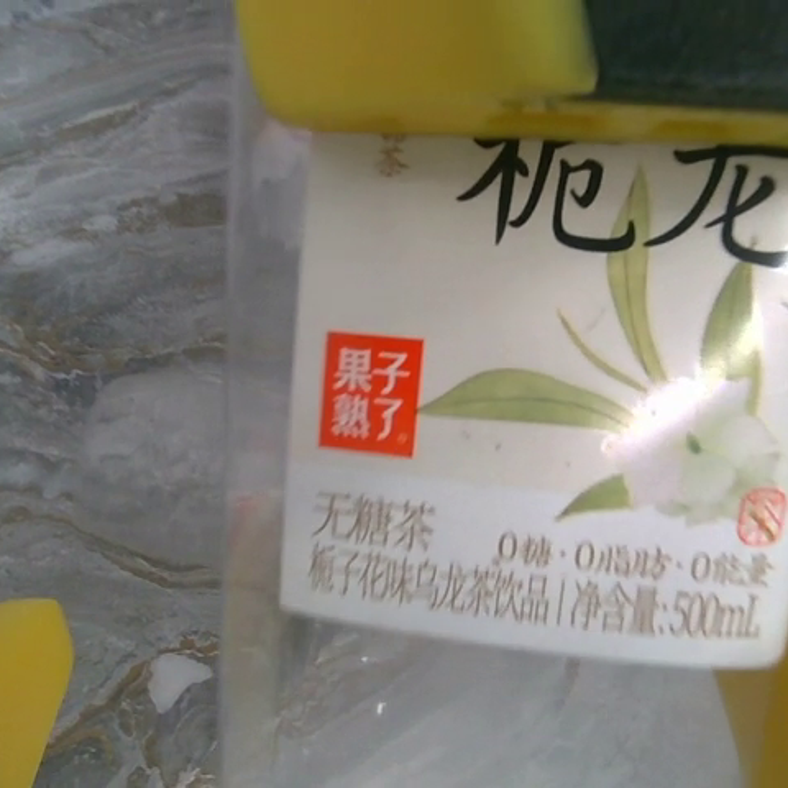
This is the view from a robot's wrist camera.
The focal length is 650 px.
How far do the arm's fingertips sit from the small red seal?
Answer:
2.0 inches
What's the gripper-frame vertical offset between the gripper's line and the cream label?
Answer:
up by 1.1 inches
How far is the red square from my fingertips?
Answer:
1.7 inches
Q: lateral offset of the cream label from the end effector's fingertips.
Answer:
right by 0.7 inches
